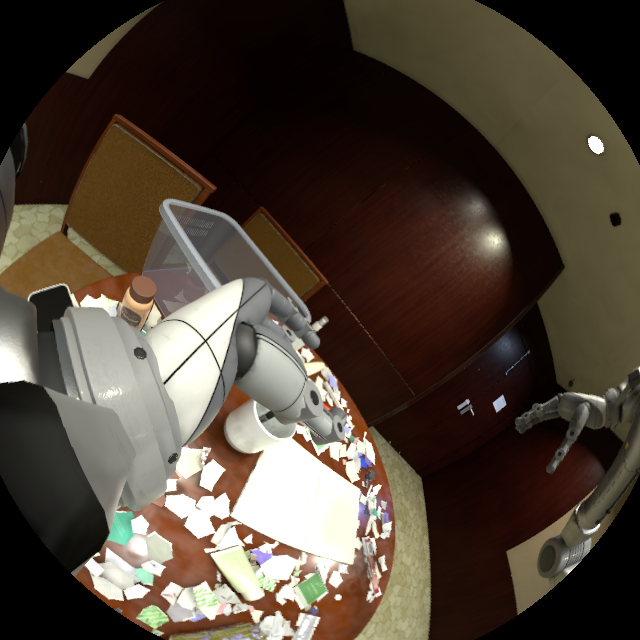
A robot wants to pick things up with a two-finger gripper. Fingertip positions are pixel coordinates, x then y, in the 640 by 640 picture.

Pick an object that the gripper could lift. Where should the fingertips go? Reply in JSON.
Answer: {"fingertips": [[217, 580], [255, 564]]}

